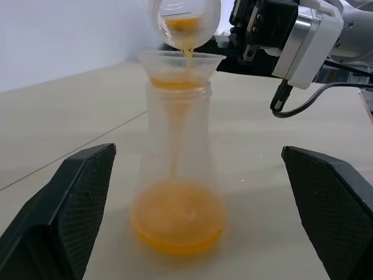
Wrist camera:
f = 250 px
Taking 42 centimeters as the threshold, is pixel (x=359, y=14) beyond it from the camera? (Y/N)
N

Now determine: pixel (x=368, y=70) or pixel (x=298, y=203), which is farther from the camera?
pixel (x=368, y=70)

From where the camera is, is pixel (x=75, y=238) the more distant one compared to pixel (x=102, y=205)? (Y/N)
N

